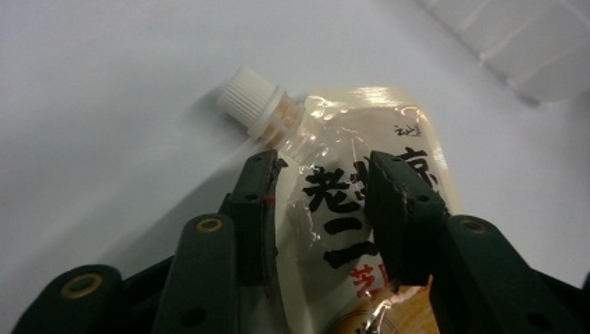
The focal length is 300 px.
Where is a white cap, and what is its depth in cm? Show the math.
Position in the image: (251, 96)
Edges: (225, 87), (272, 115)
Apparent size = √((272 − 225)² + (115 − 87)²) = 55 px
Physical size ≈ 2.0 cm
Depth = focal length × physical size ÷ apparent size = 300 × 2.0 ÷ 55 = 10.9 cm
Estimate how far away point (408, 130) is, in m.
0.13
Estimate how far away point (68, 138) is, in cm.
9.5
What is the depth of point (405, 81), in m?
0.17
